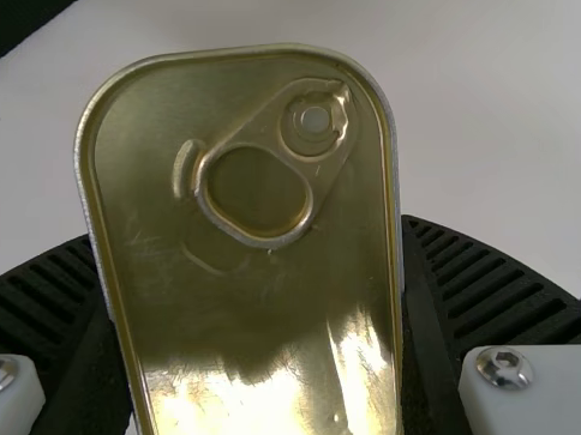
> Which is farther away in this picture, the tin at (249,270) or the point at (508,246)?
The point at (508,246)
> What is the depth value of the point at (115,200)?
Approx. 8.3 cm
> So is the point at (148,139) further from the camera than 6 cm, would you say? Write 1 for yes and 0 for no.
1
> Please tell me the depth of the point at (35,266) as seen from the camera.
Approx. 9.4 cm
> Next, the distance between the tin at (249,270) and the point at (35,266).
Approx. 4.3 cm
> How far off is the point at (249,324) from whoever took this picture?
Approx. 8.9 cm
> Give me the range from the camera to the point at (149,78).
Approx. 8.1 cm
> i need the depth for the point at (100,182)
Approx. 8.2 cm
